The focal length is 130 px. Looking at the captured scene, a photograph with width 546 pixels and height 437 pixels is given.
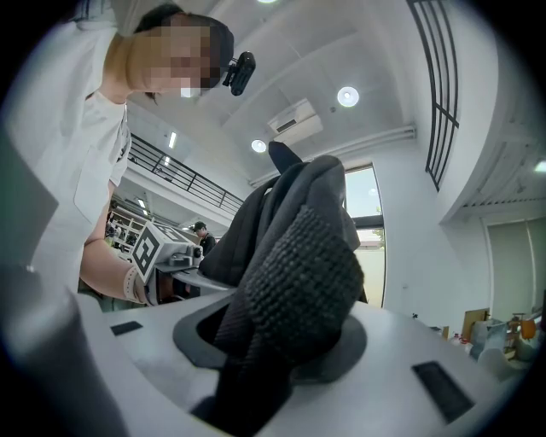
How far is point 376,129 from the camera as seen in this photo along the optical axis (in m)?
2.539

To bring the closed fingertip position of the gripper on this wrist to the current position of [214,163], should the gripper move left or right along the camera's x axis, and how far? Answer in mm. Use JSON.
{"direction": "left", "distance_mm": 2041}

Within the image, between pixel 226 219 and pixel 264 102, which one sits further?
pixel 226 219

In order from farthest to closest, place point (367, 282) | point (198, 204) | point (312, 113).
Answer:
point (198, 204) → point (312, 113) → point (367, 282)

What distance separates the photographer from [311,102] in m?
2.567

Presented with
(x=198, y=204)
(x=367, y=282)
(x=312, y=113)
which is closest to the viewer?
(x=367, y=282)

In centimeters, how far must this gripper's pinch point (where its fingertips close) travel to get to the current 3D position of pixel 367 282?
310.8

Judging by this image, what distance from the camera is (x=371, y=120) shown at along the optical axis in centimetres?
244.6

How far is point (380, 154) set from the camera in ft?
8.529

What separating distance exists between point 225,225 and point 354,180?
425.2cm

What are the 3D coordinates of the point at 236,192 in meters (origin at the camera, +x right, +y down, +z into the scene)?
(-1.371, -1.047, 4.674)

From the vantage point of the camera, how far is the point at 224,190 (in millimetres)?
4251

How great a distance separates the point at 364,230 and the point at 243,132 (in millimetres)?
4585

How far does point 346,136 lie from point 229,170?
4097 mm

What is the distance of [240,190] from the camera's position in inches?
188.35

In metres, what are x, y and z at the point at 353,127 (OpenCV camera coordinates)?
(2.287, -2.643, 2.847)

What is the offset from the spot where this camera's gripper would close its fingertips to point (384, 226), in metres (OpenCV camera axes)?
(2.354, 0.079, 2.121)

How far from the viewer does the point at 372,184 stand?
2789 mm

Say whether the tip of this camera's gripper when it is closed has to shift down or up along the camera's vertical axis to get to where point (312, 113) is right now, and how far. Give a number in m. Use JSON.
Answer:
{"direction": "up", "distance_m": 2.839}

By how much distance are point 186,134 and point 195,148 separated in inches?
21.63

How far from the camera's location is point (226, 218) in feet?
14.028

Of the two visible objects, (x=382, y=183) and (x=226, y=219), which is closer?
(x=382, y=183)

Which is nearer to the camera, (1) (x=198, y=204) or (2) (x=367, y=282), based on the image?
(2) (x=367, y=282)

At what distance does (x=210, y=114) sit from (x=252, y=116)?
1.463 metres

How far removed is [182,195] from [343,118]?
5019mm

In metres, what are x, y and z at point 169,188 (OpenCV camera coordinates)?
(-2.890, -0.895, 2.961)

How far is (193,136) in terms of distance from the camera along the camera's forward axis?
3.352m
